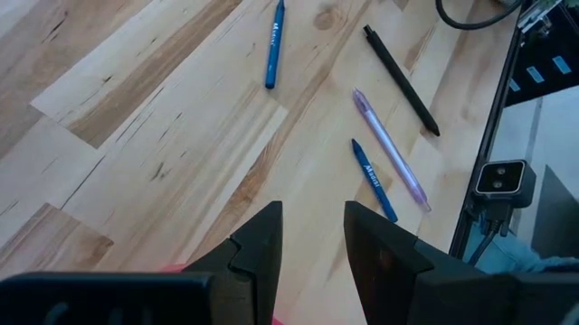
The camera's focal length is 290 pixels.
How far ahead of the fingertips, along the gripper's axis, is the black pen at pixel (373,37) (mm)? 238 millimetres
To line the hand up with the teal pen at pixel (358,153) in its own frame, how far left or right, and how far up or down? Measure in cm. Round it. right 5 centimetres, then down 3 centimetres
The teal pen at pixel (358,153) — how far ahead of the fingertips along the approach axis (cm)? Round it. 16 centimetres
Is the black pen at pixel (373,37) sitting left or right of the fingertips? right
